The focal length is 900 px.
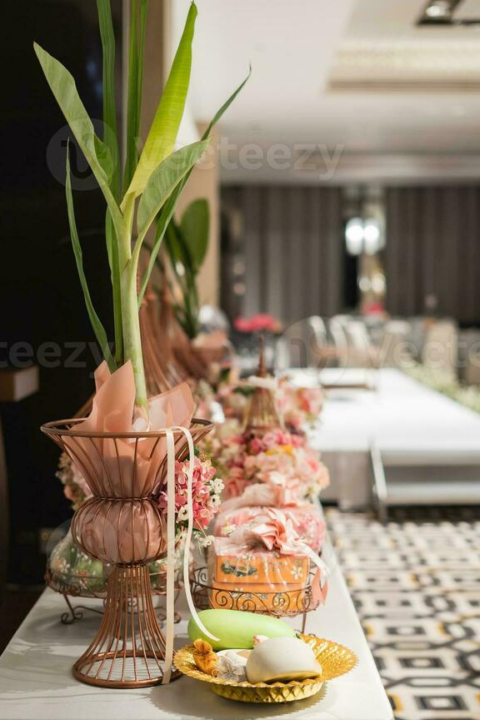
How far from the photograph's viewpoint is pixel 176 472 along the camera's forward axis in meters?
1.35

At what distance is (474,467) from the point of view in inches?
195

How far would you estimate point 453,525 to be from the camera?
4.71 meters

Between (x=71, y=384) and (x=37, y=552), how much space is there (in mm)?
524

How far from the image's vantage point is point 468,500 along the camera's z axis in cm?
473

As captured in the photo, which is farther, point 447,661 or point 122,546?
point 447,661

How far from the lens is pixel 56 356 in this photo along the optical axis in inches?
101

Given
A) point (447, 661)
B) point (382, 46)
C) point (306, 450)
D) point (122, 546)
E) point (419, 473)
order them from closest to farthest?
point (122, 546) → point (306, 450) → point (447, 661) → point (419, 473) → point (382, 46)

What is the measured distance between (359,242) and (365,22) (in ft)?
20.1

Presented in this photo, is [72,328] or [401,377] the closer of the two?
[72,328]

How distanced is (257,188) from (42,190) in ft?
33.8

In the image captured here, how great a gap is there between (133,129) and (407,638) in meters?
2.26

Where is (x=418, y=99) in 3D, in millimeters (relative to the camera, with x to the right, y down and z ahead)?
(1599, -2325, 8054)

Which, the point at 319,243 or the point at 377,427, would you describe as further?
the point at 319,243

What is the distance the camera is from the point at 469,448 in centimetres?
493

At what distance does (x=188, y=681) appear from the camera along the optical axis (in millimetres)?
1350

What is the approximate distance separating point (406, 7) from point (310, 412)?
474 centimetres

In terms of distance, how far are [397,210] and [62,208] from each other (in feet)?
34.5

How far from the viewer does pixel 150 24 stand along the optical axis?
9.37 ft

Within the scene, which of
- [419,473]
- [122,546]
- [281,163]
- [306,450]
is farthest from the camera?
[281,163]

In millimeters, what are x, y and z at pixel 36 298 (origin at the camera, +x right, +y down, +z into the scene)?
(-576, -174, 2543)

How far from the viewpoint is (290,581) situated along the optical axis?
149cm

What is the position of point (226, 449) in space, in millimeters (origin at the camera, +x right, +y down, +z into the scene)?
(-31, 202, 2034)
